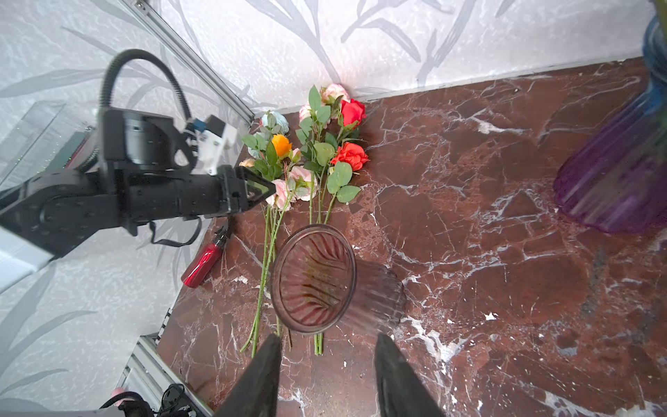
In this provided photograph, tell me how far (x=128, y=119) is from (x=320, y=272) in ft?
0.880

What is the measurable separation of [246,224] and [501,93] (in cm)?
61.6

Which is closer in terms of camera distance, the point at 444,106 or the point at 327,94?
the point at 444,106

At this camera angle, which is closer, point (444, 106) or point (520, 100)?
point (520, 100)

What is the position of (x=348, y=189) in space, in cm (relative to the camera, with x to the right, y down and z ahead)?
(5.0, -4.0, 49.8)

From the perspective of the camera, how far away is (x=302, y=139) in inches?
24.14

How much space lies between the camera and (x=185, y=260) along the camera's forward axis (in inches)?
29.74

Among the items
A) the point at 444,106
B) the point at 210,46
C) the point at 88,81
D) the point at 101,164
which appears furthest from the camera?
the point at 210,46

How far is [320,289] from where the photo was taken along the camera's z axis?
10.79 inches

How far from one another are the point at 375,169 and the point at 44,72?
70.6 centimetres

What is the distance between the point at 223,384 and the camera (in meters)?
0.479

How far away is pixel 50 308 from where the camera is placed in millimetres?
526

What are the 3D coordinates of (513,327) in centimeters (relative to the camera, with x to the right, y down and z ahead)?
(24.4, 14.2, 30.3)

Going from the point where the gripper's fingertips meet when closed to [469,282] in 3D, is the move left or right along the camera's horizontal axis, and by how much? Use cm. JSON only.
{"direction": "right", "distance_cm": 21.3}

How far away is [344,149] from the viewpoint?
0.497 m

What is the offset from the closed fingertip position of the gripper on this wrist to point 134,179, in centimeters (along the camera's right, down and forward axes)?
(-22.6, -8.5, 18.6)

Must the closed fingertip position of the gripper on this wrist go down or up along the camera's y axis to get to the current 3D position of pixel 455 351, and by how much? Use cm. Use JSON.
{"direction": "down", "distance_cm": 13.1}

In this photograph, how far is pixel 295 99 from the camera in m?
0.725

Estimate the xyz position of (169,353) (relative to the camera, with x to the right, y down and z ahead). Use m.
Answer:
(-0.391, 0.338, 0.590)

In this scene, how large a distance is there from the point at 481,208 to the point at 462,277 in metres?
0.108

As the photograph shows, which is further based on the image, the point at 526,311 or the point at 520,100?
the point at 520,100

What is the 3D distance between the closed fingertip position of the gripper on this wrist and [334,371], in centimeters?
35.4

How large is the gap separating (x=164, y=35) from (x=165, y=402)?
83.5cm

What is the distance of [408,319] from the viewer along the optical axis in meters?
0.364

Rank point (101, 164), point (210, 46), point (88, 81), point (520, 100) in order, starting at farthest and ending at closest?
point (210, 46) > point (88, 81) > point (520, 100) > point (101, 164)

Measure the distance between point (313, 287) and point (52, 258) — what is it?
267mm

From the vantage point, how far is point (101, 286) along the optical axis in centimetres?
59.5
